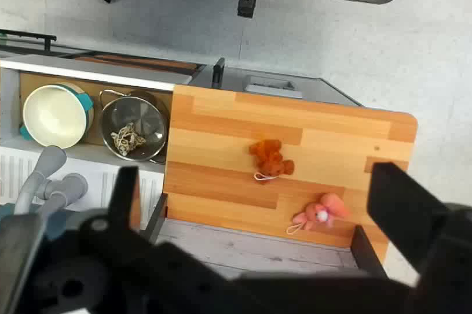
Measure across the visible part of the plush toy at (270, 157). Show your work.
Physical size ≈ 6.5 cm
Edges: (266, 140), (275, 177)
Apparent size = √((275 - 266)² + (177 - 140)²) = 38 px
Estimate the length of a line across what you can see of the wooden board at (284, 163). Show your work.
Physical size ≈ 24.4 cm
Edges: (271, 235), (297, 100)
Apparent size = √((297 - 271)² + (235 - 100)²) = 137 px
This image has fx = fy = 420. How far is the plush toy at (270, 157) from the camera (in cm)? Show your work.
Distance from the camera = focal length × physical size / apparent size = 420 × 6.5 / 38 = 71.8 cm
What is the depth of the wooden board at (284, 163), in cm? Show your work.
Distance from the camera = focal length × physical size / apparent size = 420 × 24.4 / 137 = 74.8 cm
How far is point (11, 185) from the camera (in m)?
0.84
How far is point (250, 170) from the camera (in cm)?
73.7
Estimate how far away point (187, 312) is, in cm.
7.9
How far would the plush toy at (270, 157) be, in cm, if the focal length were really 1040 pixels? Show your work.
Distance from the camera = focal length × physical size / apparent size = 1040 × 6.5 / 38 = 177.9 cm
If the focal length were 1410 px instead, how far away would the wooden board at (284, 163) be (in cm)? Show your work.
Distance from the camera = focal length × physical size / apparent size = 1410 × 24.4 / 137 = 251.1 cm
